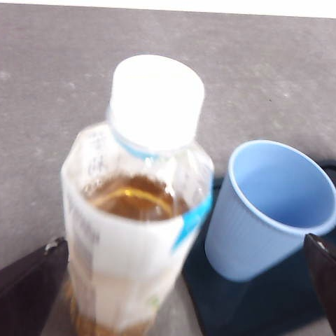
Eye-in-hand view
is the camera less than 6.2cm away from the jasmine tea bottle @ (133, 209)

no

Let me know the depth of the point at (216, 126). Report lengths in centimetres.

44.0cm

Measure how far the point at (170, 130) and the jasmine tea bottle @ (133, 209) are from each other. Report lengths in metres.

0.034m

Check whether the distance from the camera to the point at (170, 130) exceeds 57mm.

yes

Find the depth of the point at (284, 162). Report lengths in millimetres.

260mm

